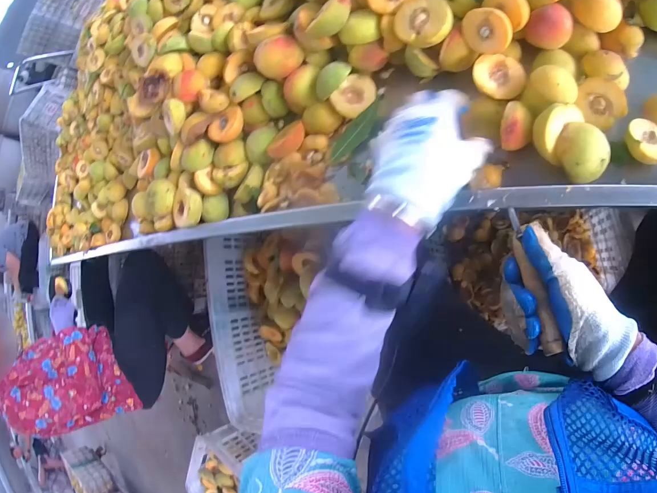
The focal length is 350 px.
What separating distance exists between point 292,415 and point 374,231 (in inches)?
6.46

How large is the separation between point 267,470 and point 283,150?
39.6 cm

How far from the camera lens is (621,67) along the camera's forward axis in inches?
10.10

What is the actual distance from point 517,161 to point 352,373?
0.974 feet

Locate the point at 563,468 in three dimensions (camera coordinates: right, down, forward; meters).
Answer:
(0.122, 0.126, 0.132)

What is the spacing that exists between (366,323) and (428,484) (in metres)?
0.141

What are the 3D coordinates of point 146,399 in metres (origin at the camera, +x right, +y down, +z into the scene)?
(-0.641, 0.470, 0.974)

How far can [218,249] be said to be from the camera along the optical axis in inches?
32.14

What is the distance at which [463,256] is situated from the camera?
28.36 inches

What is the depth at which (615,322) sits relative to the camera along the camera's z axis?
0.652ft

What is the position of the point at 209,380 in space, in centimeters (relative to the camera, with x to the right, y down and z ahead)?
(-46.9, 47.4, 119.0)

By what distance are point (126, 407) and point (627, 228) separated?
4.262 ft

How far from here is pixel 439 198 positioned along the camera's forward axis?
0.274 m

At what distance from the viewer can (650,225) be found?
31.1 cm

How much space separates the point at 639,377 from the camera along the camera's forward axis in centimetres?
18.0

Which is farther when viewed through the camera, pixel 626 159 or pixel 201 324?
pixel 201 324

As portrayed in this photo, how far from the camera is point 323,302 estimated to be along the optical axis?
28.9 centimetres

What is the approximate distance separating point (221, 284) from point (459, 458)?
70.6 centimetres

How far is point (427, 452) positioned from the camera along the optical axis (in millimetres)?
178
